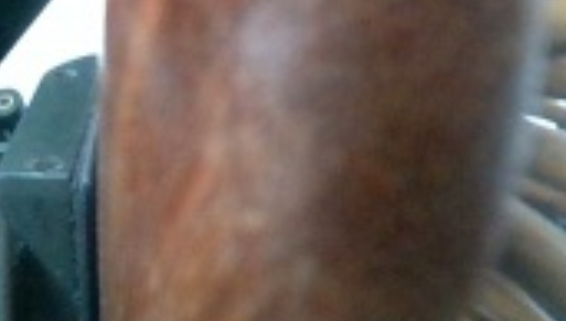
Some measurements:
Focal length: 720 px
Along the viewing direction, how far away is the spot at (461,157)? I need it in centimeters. 5.4 cm.
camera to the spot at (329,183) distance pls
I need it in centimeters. 5.4 cm.
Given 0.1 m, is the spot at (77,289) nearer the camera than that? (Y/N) Y.
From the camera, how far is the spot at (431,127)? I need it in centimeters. 5.3 cm.
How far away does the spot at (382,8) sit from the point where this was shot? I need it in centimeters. 5.0 cm.
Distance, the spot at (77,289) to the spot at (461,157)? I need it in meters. 0.049 m.
